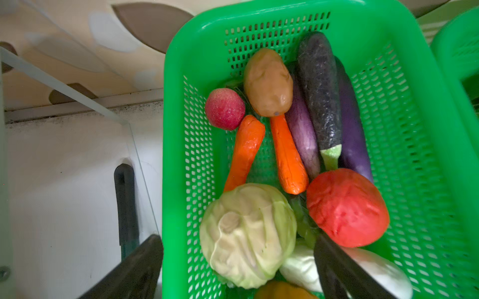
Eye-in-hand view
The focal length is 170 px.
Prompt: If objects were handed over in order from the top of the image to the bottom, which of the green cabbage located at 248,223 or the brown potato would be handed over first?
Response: the brown potato

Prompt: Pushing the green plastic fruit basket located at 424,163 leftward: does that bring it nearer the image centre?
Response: yes

